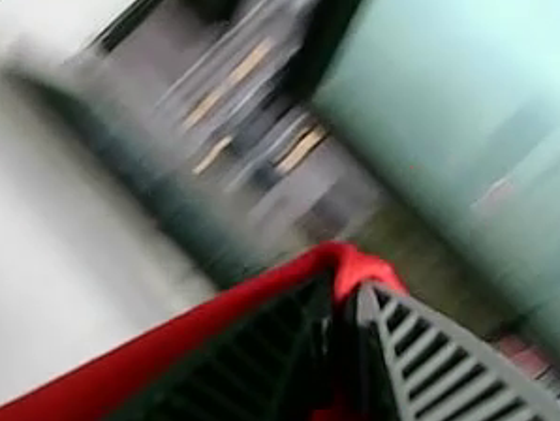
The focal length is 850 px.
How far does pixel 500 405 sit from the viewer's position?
3.84 inches

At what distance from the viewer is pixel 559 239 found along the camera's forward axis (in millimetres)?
1006

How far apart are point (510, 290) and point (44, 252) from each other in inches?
24.12

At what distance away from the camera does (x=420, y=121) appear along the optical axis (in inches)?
40.97

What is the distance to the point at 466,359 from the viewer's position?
107 millimetres

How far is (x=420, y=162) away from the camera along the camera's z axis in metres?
1.070

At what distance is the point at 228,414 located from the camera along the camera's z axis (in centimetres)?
10.1

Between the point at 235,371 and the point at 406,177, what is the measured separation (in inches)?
39.44

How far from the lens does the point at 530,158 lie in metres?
0.977

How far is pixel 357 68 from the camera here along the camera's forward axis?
1054 mm

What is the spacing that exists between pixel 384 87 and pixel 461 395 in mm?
967

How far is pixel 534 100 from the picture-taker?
3.066 feet

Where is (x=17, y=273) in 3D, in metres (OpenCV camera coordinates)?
(-0.205, 0.049, 0.703)

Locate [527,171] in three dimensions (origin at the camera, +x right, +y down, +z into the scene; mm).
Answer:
(292, -45, 989)

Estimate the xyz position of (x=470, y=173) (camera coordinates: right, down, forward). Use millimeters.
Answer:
(234, -45, 1035)
